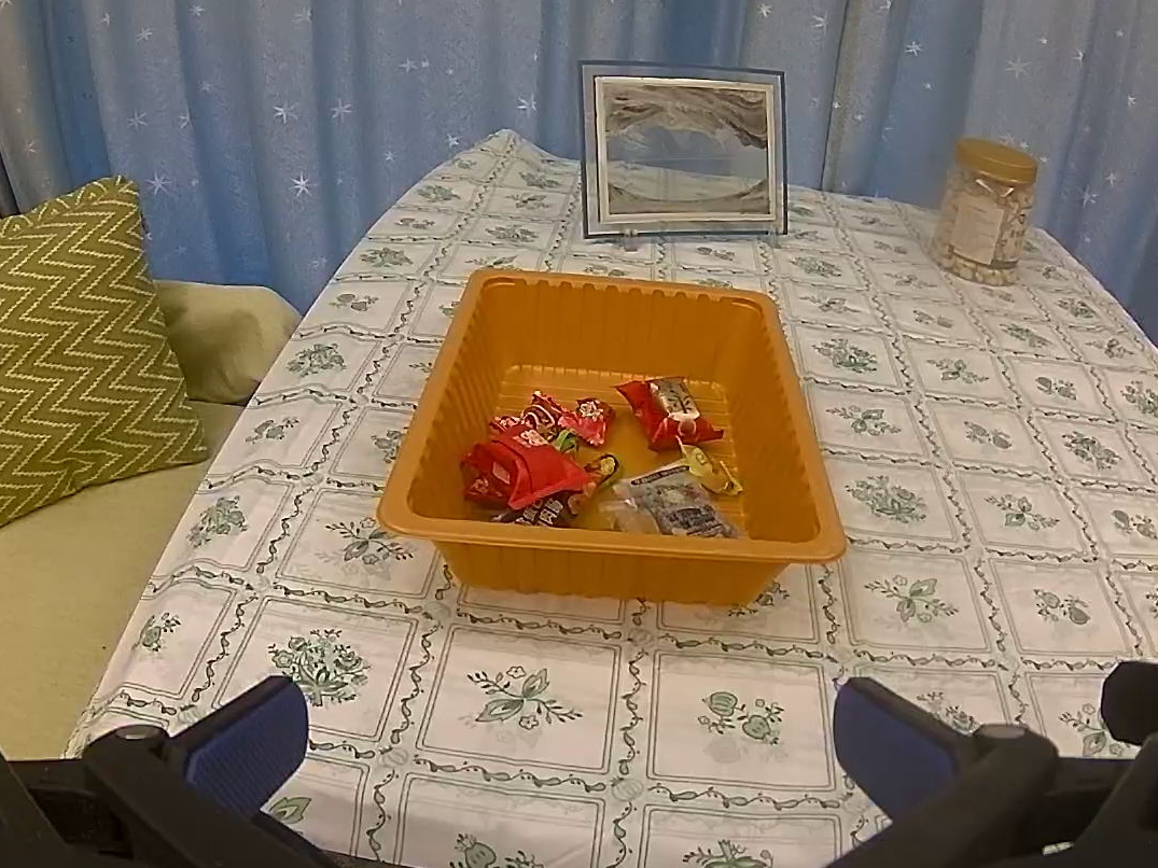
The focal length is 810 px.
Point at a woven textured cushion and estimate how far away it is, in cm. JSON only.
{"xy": [32, 334], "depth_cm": 83.4}
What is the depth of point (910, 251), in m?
0.810
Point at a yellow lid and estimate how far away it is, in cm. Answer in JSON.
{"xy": [990, 159], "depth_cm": 69.6}
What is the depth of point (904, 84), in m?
0.923
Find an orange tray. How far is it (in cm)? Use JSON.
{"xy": [566, 334], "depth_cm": 56.6}
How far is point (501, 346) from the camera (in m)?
0.566
